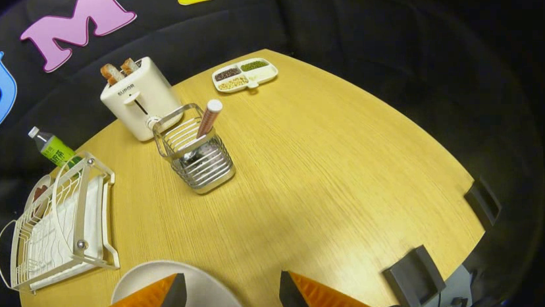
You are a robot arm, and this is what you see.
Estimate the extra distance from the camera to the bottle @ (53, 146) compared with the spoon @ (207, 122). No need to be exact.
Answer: 11 centimetres
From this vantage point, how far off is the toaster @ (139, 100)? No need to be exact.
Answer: 34 centimetres
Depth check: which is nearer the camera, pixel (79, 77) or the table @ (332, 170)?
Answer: the table @ (332, 170)
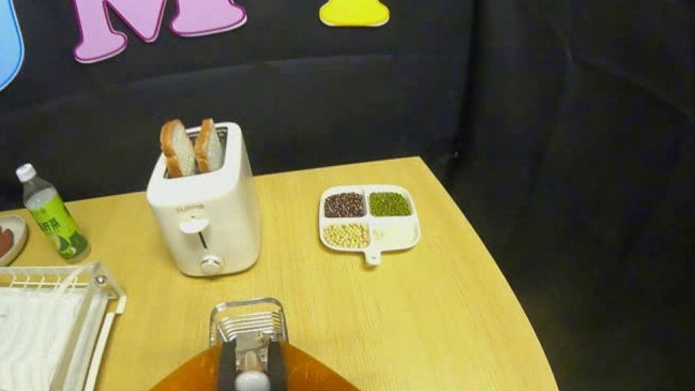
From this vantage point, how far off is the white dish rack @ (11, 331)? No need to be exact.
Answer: 30 centimetres
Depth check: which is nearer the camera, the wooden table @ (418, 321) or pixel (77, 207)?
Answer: the wooden table @ (418, 321)
